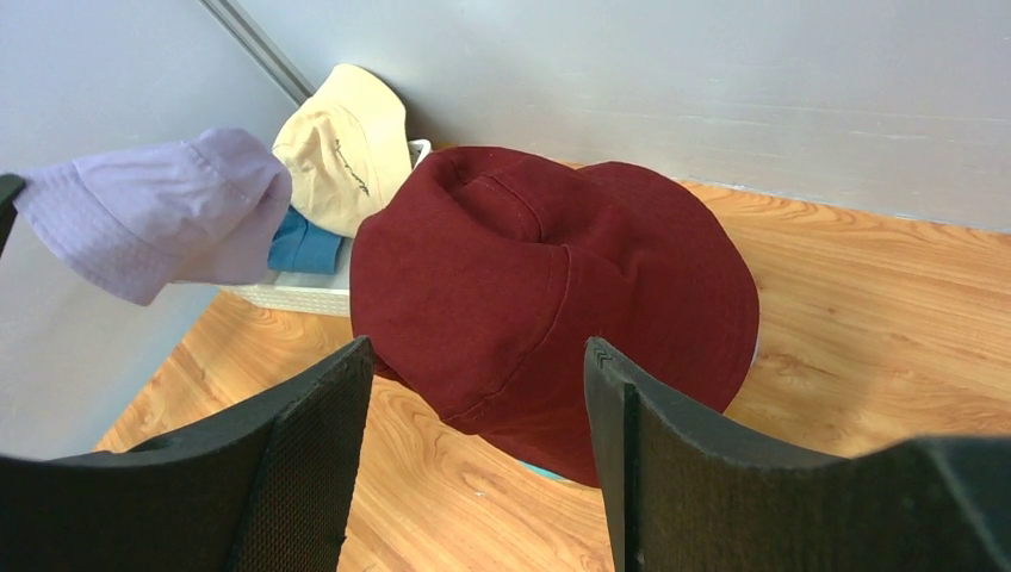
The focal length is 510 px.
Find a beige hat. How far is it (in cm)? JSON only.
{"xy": [342, 137], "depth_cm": 64.7}
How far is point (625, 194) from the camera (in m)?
0.287
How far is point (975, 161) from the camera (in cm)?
32.8
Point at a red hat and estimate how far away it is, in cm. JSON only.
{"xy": [525, 255], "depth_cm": 21.7}
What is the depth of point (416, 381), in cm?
23.4
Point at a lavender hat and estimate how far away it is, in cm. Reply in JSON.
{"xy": [156, 215], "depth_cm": 41.4}
